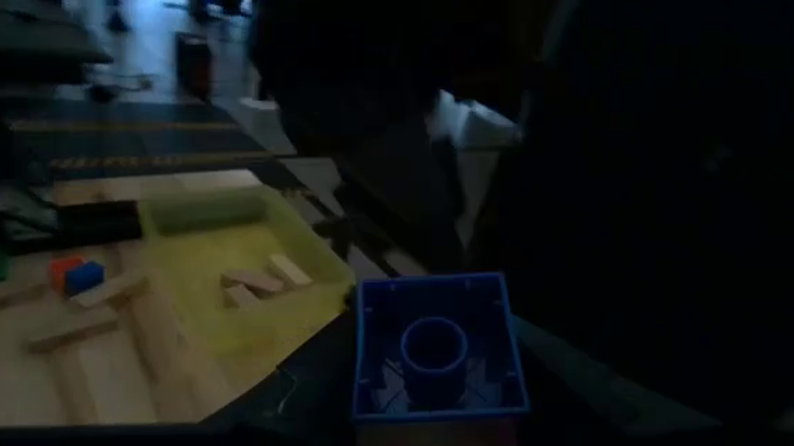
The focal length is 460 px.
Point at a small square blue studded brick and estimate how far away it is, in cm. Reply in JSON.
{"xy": [422, 372], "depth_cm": 8.6}
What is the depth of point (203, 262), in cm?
60.7
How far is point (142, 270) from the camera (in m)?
0.565
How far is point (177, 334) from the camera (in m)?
0.493
